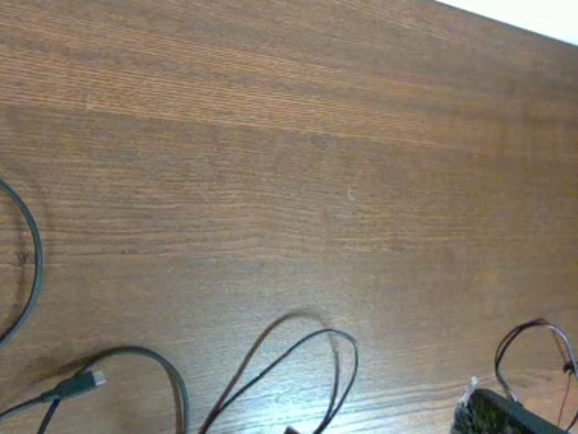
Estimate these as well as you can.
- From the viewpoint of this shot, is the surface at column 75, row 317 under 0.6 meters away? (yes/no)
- yes
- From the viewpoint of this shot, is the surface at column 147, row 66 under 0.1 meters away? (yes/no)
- no
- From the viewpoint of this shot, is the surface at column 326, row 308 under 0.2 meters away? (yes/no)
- no
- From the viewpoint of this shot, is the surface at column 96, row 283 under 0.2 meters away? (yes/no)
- no
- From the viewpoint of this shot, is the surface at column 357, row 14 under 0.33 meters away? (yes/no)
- no
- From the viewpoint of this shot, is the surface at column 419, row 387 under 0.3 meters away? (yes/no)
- no
